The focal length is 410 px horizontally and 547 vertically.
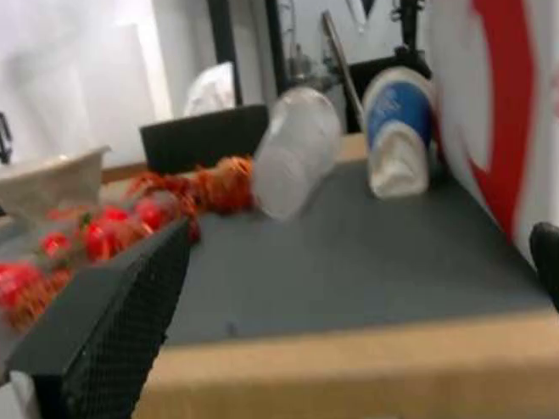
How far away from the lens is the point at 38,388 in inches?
2.87

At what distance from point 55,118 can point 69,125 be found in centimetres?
3.5

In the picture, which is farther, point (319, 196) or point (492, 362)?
point (319, 196)

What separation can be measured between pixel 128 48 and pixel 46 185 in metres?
0.39

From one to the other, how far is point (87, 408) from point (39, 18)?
1026mm

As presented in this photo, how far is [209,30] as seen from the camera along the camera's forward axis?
1133 mm

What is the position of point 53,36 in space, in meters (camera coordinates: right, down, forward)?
(-0.476, -0.275, 0.930)

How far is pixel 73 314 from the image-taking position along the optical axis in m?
0.09

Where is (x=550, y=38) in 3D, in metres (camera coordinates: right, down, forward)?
(0.123, -0.058, 0.174)

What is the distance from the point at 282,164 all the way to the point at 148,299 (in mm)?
311

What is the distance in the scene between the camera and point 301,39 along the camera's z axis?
8.921 feet

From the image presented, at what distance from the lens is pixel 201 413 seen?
21.5cm

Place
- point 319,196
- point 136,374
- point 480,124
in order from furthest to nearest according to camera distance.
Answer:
point 319,196 > point 480,124 > point 136,374

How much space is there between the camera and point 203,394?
0.21 m

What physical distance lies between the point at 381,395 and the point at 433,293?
0.212 feet

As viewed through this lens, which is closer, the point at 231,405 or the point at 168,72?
the point at 231,405

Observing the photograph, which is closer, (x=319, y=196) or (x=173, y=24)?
(x=319, y=196)

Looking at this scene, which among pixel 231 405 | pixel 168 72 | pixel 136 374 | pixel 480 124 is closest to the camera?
pixel 136 374

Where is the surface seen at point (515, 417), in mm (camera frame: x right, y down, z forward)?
(103, 68, 169)

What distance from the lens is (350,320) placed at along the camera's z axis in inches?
8.89

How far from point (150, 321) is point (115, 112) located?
2.874 feet

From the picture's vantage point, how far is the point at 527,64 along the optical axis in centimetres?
19.7

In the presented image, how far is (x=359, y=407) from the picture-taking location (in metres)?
0.19
